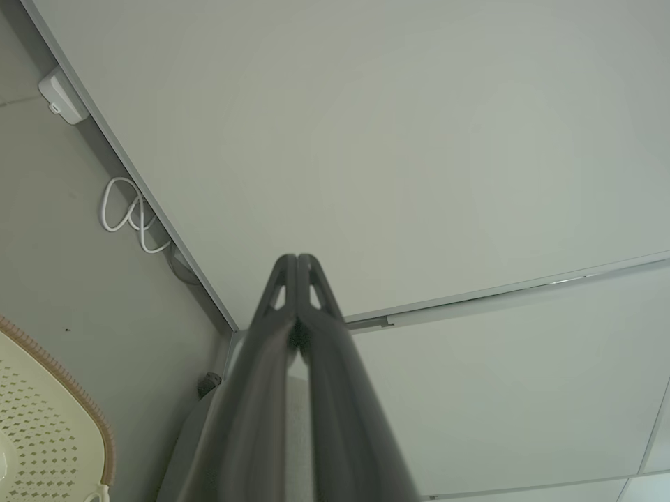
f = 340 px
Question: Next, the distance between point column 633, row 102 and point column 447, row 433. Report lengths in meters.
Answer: 1.085 meters

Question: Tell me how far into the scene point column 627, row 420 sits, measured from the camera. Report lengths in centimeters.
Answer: 113.4 centimeters

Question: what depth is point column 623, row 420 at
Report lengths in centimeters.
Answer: 113.5 centimeters

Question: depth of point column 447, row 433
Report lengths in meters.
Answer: 1.213 meters

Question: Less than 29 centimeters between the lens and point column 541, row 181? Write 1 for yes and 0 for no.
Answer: 0

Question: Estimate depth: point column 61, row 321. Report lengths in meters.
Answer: 0.517 meters

